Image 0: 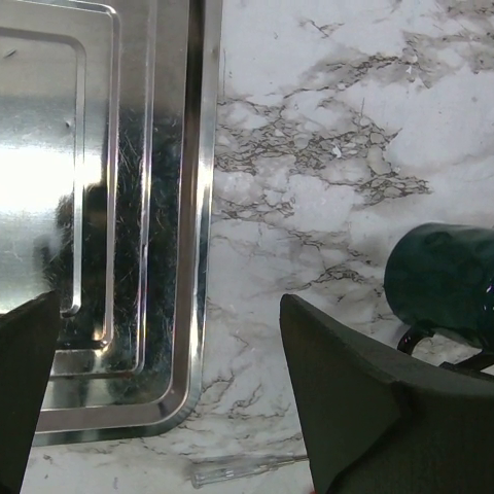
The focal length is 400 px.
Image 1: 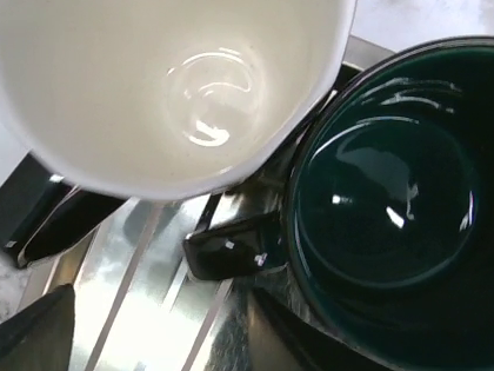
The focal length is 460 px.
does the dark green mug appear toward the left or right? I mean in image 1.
Right
